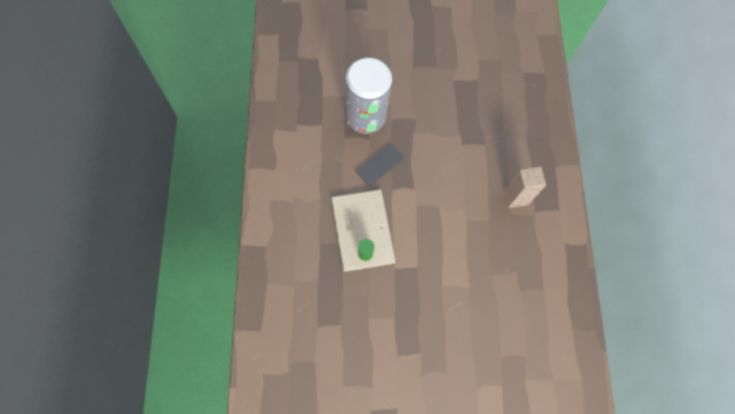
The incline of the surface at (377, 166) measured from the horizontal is 0 degrees.
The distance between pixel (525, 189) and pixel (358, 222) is 250 millimetres.
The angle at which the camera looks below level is 71 degrees.
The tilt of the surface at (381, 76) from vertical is 89 degrees.
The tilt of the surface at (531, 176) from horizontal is 0 degrees.
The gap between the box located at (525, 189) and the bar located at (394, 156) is 166 millimetres.
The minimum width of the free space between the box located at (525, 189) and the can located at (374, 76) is 221 millimetres.
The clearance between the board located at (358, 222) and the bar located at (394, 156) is 12 millimetres.
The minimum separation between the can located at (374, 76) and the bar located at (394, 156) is 31 millimetres.
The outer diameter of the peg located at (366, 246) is 24 millimetres.
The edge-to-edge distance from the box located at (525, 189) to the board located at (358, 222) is 193 millimetres.
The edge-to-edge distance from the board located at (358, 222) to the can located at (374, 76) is 102 millimetres.
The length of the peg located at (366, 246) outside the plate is 40 millimetres.
